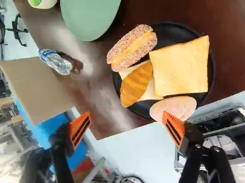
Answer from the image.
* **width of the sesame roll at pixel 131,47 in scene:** 6.1 cm
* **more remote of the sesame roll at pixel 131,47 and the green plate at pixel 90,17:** the green plate
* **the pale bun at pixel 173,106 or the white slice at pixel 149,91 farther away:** the white slice
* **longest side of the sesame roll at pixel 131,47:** 11.9 cm
